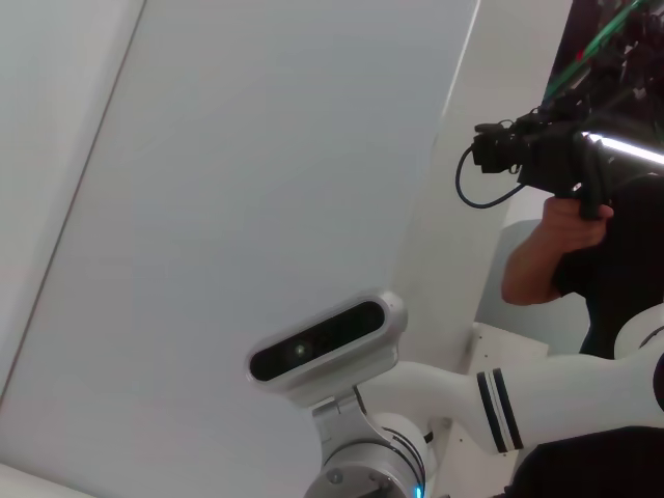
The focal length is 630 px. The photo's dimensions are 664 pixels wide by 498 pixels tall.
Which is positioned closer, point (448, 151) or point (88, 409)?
point (88, 409)

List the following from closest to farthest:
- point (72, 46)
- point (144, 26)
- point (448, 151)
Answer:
point (72, 46)
point (144, 26)
point (448, 151)

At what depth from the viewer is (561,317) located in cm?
209.3

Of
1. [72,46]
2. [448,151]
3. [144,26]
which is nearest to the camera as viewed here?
[72,46]

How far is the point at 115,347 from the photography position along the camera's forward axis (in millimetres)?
737

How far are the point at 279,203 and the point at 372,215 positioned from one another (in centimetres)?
11.2

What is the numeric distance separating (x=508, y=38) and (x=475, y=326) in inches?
32.80

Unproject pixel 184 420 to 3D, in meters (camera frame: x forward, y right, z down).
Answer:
(0.724, -0.160, 0.193)

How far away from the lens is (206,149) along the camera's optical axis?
30.05 inches

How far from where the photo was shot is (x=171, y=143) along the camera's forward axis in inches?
30.19

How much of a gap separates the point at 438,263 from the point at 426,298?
4.19 inches

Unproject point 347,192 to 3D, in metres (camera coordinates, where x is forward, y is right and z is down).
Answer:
(0.748, 0.026, -0.071)

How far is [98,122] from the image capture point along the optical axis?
0.78m

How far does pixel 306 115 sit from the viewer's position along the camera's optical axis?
76.2cm

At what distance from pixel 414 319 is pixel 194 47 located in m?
1.19

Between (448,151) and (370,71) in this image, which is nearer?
(370,71)

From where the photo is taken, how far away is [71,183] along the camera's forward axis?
2.488ft

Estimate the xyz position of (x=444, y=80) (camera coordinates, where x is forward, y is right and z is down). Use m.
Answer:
(0.758, 0.143, -0.205)

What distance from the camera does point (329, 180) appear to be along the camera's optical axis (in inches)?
29.55

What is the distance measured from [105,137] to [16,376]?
0.30 metres

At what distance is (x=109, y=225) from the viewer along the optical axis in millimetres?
757

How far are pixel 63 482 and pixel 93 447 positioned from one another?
5.1 centimetres
